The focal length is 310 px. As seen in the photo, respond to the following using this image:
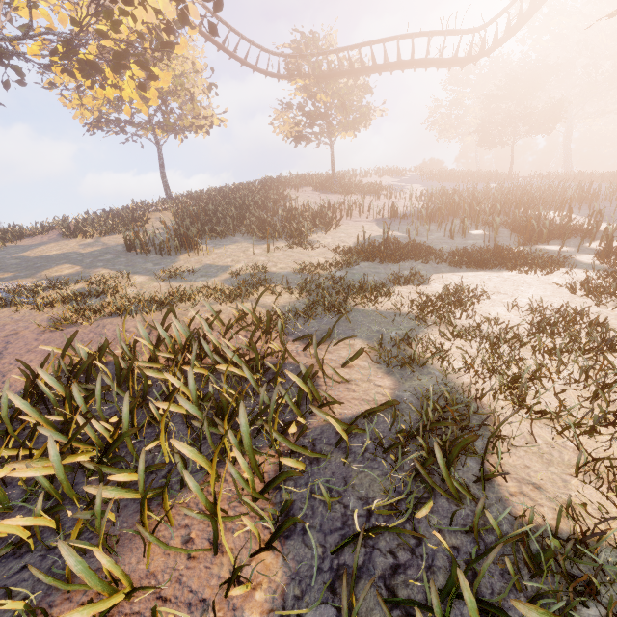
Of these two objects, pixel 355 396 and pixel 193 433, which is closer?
pixel 193 433

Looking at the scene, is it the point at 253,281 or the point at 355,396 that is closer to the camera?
the point at 355,396

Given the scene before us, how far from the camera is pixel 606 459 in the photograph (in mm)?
3053

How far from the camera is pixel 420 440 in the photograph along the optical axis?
3275 mm

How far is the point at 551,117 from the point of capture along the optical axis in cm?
3638

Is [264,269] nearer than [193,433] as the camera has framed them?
No

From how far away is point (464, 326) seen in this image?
19.9 ft

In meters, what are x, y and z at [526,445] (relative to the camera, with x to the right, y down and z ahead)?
(2.45, 1.54, 3.46)

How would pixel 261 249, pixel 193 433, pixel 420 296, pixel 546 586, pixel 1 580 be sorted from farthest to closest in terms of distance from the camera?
pixel 261 249, pixel 420 296, pixel 193 433, pixel 1 580, pixel 546 586

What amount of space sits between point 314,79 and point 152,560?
29.0 metres

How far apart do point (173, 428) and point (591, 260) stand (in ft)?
42.3

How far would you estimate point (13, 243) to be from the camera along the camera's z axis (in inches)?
724

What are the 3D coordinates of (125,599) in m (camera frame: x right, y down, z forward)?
(-1.31, 2.08, 2.21)

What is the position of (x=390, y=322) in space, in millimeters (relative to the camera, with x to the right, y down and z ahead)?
(1824, 309, 6828)

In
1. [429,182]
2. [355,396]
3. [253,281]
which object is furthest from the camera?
[429,182]

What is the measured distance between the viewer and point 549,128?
35.6 metres

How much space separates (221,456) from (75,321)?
6.05m

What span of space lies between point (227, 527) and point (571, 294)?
9.11 meters

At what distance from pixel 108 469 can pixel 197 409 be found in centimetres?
97

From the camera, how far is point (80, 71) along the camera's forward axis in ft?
40.7

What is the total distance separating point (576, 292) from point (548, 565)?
25.6 ft

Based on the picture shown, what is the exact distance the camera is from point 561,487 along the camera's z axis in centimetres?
297

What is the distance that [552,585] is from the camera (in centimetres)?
224
